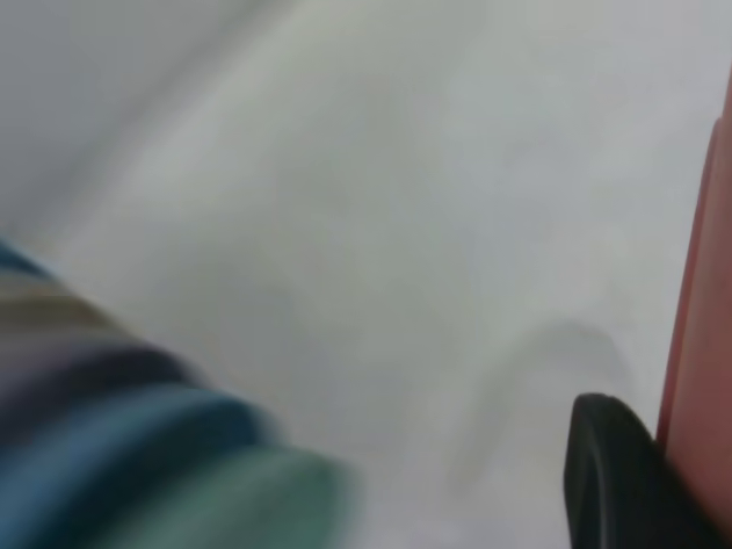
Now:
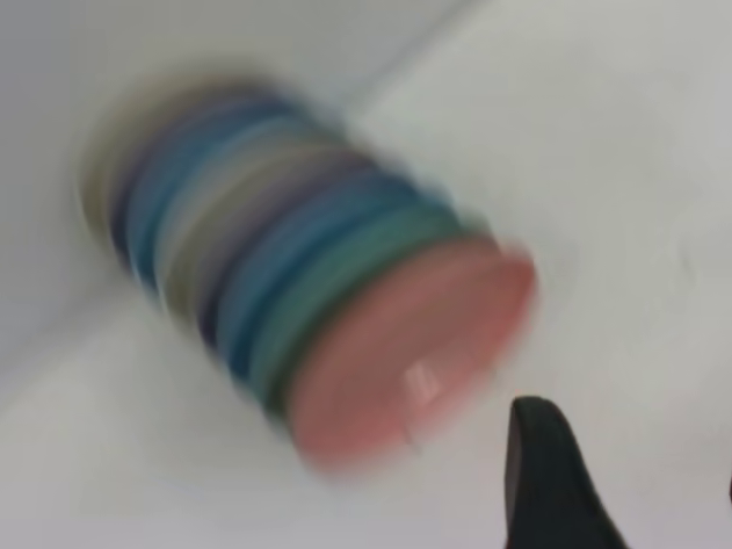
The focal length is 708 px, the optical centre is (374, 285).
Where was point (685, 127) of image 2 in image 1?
[592, 223]
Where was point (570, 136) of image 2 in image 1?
[439, 241]
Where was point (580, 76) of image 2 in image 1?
[443, 152]
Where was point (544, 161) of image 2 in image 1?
[407, 281]
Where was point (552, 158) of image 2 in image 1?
[418, 275]
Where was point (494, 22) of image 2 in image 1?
[318, 75]
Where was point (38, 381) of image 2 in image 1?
out of view
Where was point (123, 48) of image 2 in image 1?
out of view
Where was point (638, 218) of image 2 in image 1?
[549, 365]
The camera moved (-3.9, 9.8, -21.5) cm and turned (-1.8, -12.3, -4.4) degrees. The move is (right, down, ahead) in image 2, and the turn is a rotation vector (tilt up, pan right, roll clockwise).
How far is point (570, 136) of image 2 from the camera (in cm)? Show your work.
Match in image 1: (439, 241)
Lens distortion: small
With the camera's turn undone = (439, 241) rotated by (1.8, 12.3, 4.4) degrees = (602, 227)
Parallax in y = 227 − 136 = 91 px
Pixels from centre = 227 − 285 = -58 px
Depth = (focal length × move down − pixels from centre × move ahead) / parallax = (708 × 9.8 − (-58) × (-21.5)) / 91 = (6938.4 − 1247) / 91 = 5691.4 / 91 = 62.5 cm
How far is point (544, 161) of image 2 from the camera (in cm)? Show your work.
Match in image 1: (407, 281)
Lens distortion: small
With the camera's turn undone = (407, 281) rotated by (1.8, 12.3, 4.4) degrees = (564, 267)
Parallax in y = 267 − 161 = 106 px
Pixels from centre = 267 − 285 = -18 px
Depth = (focal length × move down − pixels from centre × move ahead) / parallax = (708 × 9.8 − (-18) × (-21.5)) / 106 = (6938.4 − 387) / 106 = 6551.4 / 106 = 61.8 cm
